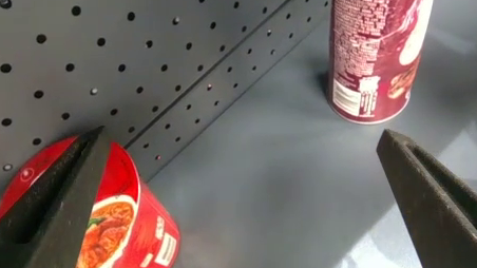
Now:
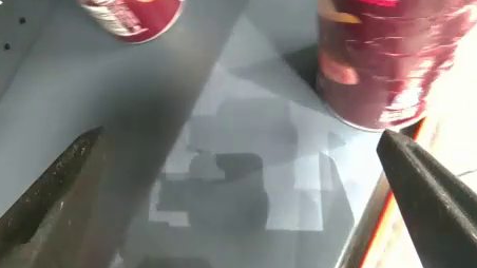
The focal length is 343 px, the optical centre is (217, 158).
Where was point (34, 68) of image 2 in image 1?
[249, 108]
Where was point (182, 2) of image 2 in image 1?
[406, 102]
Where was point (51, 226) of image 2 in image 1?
on the gripper
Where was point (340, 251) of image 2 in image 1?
out of view
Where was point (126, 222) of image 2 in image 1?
out of view
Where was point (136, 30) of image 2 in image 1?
[366, 114]
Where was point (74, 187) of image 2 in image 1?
on the gripper
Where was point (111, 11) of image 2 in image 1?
[363, 97]
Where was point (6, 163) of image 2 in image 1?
[207, 180]
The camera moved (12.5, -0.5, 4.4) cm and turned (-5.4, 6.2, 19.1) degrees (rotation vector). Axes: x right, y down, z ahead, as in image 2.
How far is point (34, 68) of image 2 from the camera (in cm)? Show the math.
Same point in image 1: (249, 108)
Lens distortion: small
Corrected for the turn = (249, 108) rotated by (5.4, -6.2, -19.1) degrees = (189, 73)
Shift in x = 189 - 34 = 155 px
Pixels from centre = 189 - 217 = -28 px
Depth = (focal length * move right - pixels from centre * move ahead) / shift = (343 * 12.5 - (-28) * 4.4) / 155 = (4287.5 - (-123.2)) / 155 = 4410.7 / 155 = 28.5 cm
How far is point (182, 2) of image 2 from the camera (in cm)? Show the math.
Same point in image 1: (406, 102)
Lens distortion: small
Corrected for the turn = (406, 102) rotated by (5.4, -6.2, -19.1) degrees = (332, 20)
Shift in x = 332 - 182 = 150 px
Pixels from centre = 332 - 217 = 115 px
Depth = (focal length * move right - pixels from centre * move ahead) / shift = (343 * 12.5 - 115 * 4.4) / 150 = (4287.5 - 506) / 150 = 3781.5 / 150 = 25.2 cm
